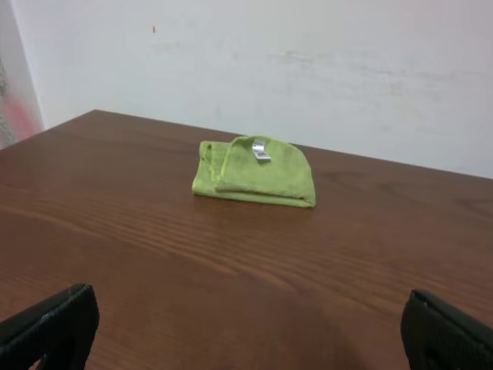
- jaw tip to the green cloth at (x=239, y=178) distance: 36.3 centimeters
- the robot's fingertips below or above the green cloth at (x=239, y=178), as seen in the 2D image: below
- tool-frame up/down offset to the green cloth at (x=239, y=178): 12.0 centimeters down
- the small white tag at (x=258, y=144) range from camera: 50.0 centimeters
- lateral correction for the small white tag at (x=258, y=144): right
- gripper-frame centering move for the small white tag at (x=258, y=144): 1.4 centimeters right and 9.3 centimeters down
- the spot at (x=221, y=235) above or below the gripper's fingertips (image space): above
